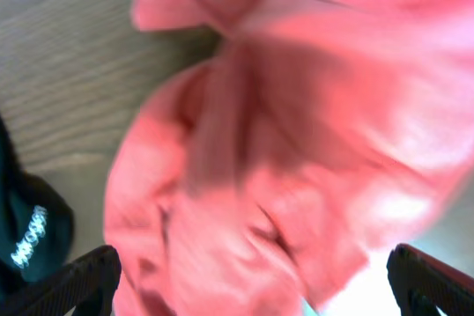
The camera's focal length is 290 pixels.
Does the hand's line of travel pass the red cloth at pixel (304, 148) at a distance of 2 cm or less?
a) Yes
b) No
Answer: b)
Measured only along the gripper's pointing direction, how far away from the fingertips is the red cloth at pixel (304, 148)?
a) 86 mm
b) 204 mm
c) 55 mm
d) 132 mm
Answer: d)
